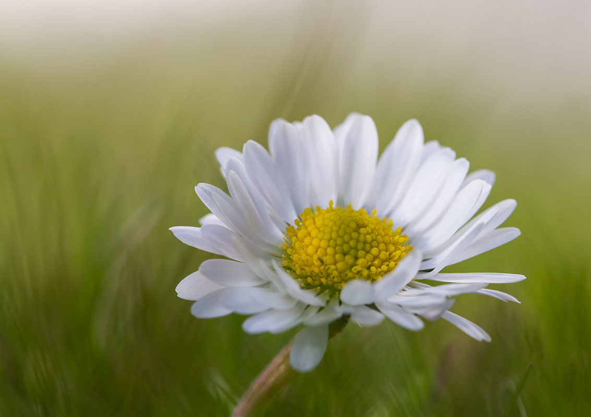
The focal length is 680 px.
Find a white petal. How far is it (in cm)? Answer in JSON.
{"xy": [478, 278], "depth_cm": 4.1}
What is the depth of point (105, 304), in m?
0.052
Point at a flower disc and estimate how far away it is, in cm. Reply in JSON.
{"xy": [341, 247], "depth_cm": 4.4}
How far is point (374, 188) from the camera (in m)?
0.052
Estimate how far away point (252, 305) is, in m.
0.037
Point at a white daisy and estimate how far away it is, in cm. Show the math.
Position in the image: (343, 234)
Edge pixels: (182, 241), (509, 215)
Size in the image = sqrt((509 - 182)**2 + (241 - 215)**2) = 328 px
True size ~ 2.2 cm
Distance from the camera = focal length * true size / size in the image = 680 * 2.2 / 328 = 4.6 cm
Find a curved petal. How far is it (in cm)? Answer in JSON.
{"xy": [396, 168], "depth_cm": 5.1}
